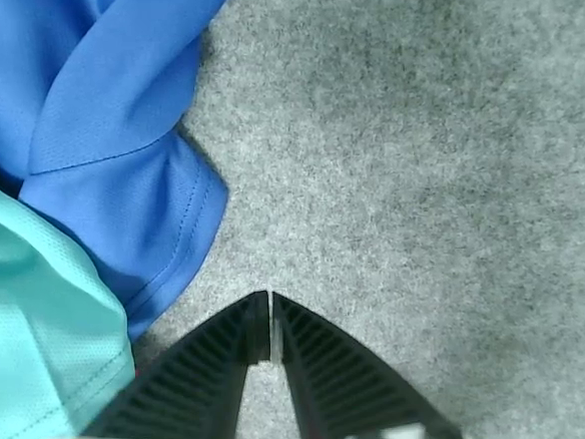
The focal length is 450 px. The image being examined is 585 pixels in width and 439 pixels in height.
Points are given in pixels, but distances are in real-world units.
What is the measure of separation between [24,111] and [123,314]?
0.086 metres

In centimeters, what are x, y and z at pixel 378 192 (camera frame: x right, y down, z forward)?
(3.9, -1.2, 20.5)

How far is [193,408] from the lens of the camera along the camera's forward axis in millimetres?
86

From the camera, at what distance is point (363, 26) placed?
7.29 inches

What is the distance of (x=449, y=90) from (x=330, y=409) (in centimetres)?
15.1

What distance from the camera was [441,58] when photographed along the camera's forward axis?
0.617 ft

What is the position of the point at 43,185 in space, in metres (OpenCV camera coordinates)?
(-0.089, -0.012, 0.163)

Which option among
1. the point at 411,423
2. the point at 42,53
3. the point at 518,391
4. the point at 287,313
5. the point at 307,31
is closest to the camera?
the point at 411,423

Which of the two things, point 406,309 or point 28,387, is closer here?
point 28,387

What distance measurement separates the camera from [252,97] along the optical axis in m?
0.193

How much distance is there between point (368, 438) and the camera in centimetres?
7.5

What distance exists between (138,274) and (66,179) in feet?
0.173

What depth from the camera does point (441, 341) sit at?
0.747ft

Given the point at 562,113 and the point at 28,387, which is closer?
the point at 28,387

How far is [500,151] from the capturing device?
20.0 centimetres

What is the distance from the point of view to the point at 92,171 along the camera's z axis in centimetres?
16.1

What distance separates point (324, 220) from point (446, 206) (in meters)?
0.056

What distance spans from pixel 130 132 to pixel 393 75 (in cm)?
10.7

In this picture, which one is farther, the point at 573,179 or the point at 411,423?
the point at 573,179

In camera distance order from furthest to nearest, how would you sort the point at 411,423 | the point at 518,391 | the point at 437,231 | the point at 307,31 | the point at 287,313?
the point at 518,391, the point at 437,231, the point at 307,31, the point at 287,313, the point at 411,423

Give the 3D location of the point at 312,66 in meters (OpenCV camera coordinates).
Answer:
(0.008, -0.063, 0.189)

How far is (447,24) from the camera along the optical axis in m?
0.185

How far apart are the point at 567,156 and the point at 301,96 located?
4.73 inches
